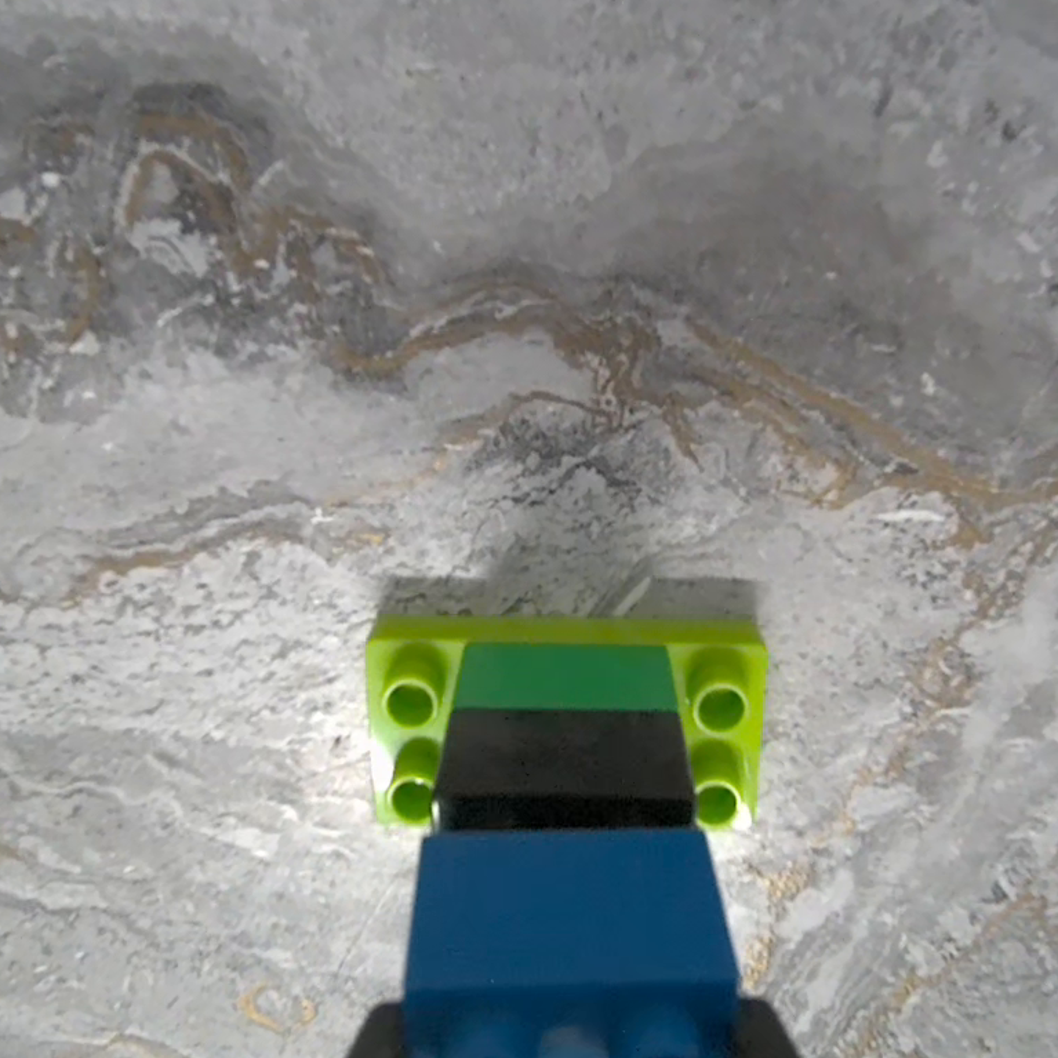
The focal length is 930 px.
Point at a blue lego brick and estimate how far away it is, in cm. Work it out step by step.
Pixel: (569, 1004)
Edge pixels: (409, 1035), (729, 1029)
Span in the image = sqrt((729 - 409)**2 + (1035 - 1029)**2) = 320 px
True span ~ 3.0 cm
Depth = focal length * true span / span in the image = 930 * 3.0 / 320 = 8.7 cm
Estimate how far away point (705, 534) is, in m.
0.150
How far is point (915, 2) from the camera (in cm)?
12.8
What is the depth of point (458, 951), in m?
0.089
